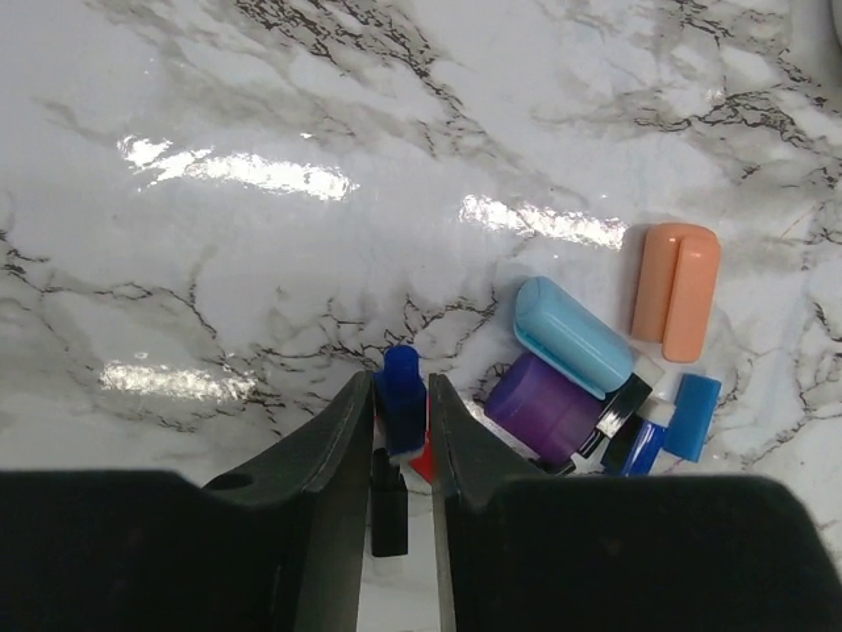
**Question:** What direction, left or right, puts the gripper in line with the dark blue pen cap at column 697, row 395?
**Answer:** Right.

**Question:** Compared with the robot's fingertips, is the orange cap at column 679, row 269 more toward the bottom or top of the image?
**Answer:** Top.

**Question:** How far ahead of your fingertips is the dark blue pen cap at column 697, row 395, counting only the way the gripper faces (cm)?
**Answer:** 1.5 cm.

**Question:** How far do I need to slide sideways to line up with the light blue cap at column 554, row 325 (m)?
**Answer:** Right: 0.046 m.

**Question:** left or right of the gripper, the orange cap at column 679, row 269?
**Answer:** Right.

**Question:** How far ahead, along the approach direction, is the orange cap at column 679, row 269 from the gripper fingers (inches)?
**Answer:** 1.4 in.

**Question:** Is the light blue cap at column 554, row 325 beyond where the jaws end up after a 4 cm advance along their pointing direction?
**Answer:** No.

